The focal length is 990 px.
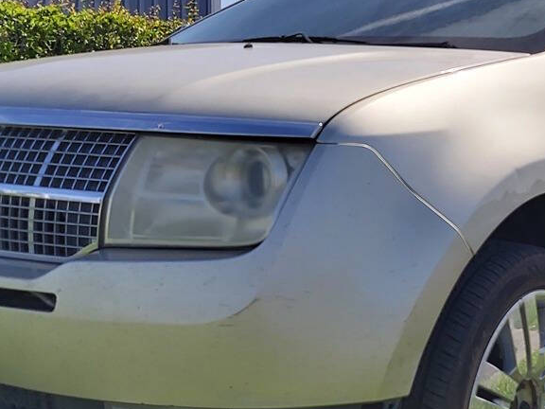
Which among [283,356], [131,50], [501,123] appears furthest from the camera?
[131,50]

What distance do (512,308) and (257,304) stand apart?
2.13 feet

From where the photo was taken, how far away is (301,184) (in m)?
1.76

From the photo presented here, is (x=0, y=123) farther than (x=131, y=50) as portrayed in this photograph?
No

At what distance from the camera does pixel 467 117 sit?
2.00 meters

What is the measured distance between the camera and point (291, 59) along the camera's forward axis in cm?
227

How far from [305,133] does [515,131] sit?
1.83 feet

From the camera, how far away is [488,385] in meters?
2.04

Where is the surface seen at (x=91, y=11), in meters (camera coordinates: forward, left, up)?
(7.45, 1.31, 1.41)

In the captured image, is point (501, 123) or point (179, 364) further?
point (501, 123)

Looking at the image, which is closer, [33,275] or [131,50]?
[33,275]

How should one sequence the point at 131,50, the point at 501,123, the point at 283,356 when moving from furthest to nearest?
the point at 131,50 > the point at 501,123 > the point at 283,356

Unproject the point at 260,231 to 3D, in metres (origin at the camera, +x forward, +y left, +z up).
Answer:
(1.75, 0.02, -0.05)

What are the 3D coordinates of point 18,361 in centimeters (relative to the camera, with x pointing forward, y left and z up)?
(188, 47, -29)

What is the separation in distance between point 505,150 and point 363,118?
387 millimetres

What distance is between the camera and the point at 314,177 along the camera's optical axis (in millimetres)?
1756

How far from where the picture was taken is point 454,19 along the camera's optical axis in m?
2.73

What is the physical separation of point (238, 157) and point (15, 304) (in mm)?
495

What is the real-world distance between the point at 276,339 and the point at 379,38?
123cm

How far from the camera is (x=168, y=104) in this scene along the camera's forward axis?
1915 millimetres

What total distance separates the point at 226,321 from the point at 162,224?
0.24 m

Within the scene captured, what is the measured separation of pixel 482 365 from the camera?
201 cm

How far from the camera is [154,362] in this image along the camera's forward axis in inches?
69.2
